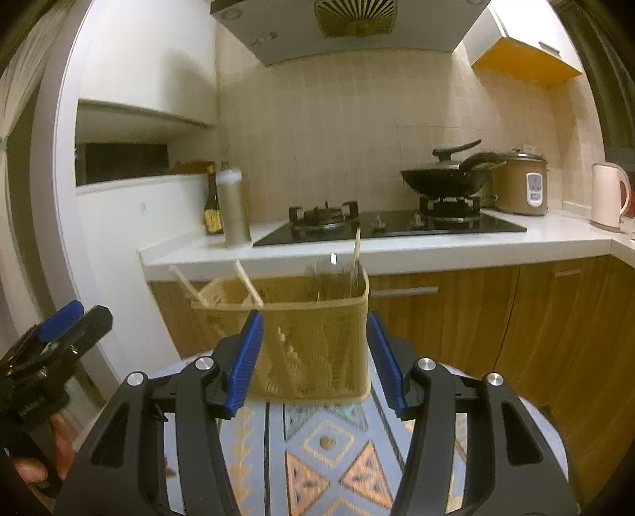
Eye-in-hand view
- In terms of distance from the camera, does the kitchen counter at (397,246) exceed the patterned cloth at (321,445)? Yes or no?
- yes
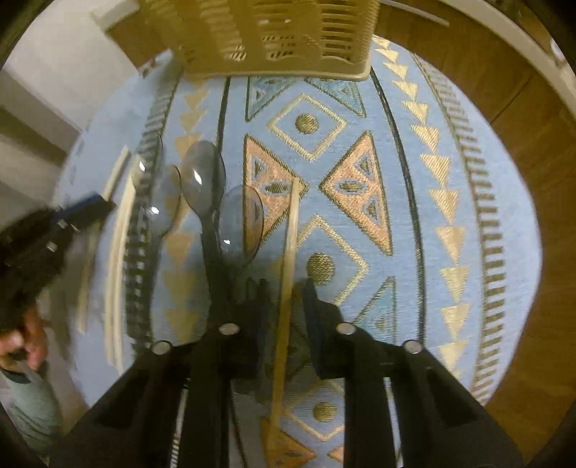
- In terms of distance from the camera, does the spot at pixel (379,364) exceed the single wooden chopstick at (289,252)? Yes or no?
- no
